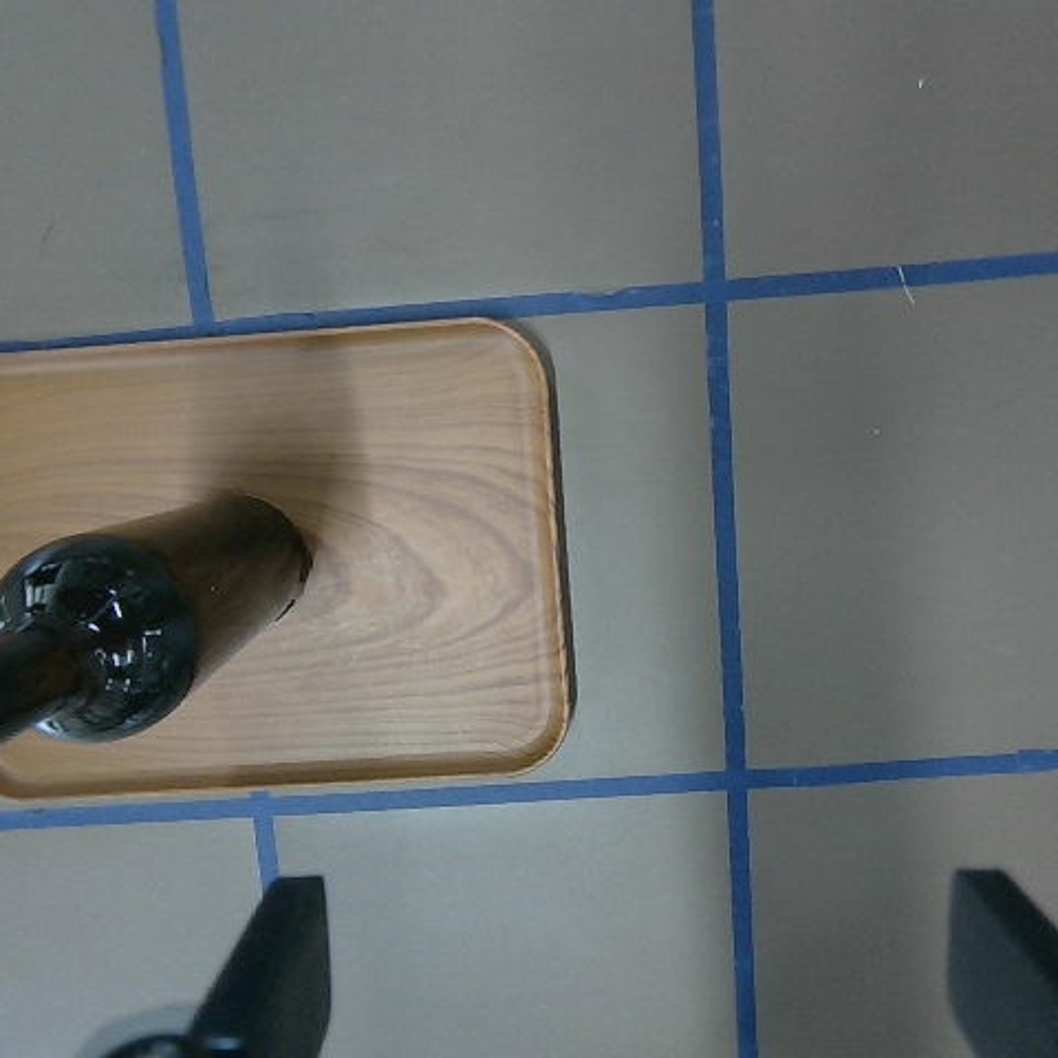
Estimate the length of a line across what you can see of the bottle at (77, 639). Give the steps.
Real size ≈ 7.1 cm
Edge pixels: (51, 544), (105, 740)
Size in pixels = √((105 - 51)² + (740 - 544)²) = 203 px
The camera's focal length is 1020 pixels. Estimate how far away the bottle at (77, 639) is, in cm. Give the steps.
Distance from the camera = focal length × real size / size in pixels = 1020 × 7.1 / 203 = 35.7 cm
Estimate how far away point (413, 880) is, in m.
0.53
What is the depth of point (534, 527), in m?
0.50
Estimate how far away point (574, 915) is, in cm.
53.1
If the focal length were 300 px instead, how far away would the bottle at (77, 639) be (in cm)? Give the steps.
Distance from the camera = focal length × real size / size in pixels = 300 × 7.1 / 203 = 10.5 cm
